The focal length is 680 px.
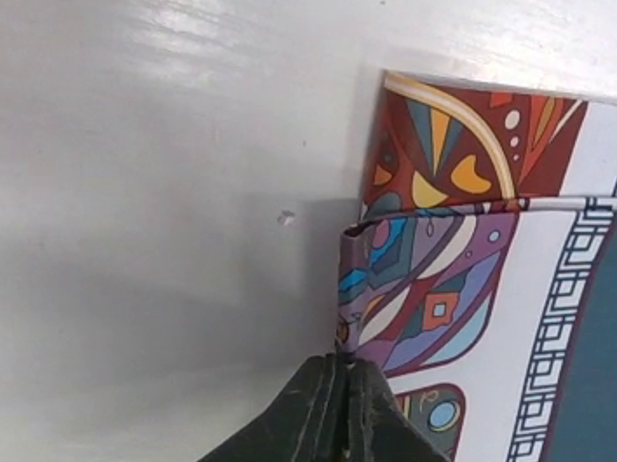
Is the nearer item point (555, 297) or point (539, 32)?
point (539, 32)

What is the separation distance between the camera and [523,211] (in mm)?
160

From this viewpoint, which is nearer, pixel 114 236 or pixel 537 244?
pixel 114 236

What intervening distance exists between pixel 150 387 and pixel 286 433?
59 mm

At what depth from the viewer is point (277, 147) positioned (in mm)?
138

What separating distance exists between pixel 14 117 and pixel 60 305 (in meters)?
0.036

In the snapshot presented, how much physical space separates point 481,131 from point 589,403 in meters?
0.097

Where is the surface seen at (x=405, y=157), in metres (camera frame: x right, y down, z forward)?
(0.020, -0.015, 0.144)

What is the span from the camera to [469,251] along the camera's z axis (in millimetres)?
158

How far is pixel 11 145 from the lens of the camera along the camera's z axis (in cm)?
12.4

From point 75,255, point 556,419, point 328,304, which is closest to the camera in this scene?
point 75,255

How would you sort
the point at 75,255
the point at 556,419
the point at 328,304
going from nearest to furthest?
the point at 75,255 → the point at 328,304 → the point at 556,419

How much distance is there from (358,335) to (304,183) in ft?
0.116

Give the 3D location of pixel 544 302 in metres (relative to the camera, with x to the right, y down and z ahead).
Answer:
(0.062, 0.019, 0.172)

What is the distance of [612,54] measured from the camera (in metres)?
0.154

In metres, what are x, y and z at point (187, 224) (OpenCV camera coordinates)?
(-0.024, -0.001, 0.138)

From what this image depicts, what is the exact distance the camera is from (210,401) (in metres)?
0.152

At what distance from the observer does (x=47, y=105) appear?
123 millimetres

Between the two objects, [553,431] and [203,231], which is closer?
[203,231]

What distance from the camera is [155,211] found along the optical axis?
0.135 metres

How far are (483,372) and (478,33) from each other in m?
0.085

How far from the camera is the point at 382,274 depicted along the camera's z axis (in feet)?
0.487
